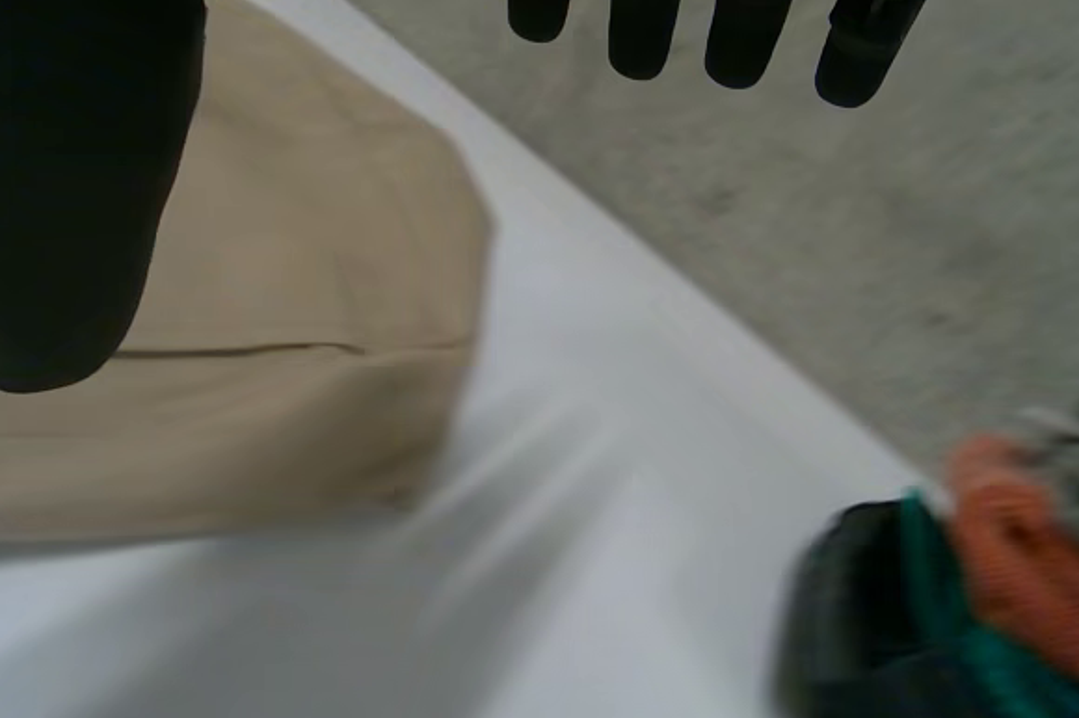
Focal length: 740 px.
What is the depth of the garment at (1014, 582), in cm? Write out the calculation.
Actual size ≈ 3.8 cm
Edges: (975, 608), (1073, 543)
Size in pixels = sqrt((1073 - 975)^2 + (608 - 543)^2) = 118 px
Distance from the camera = focal length * actual size / size in pixels = 740 * 3.8 / 118 = 23.8 cm
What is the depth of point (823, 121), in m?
0.599
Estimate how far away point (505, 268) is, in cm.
45.4
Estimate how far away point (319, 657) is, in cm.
19.6
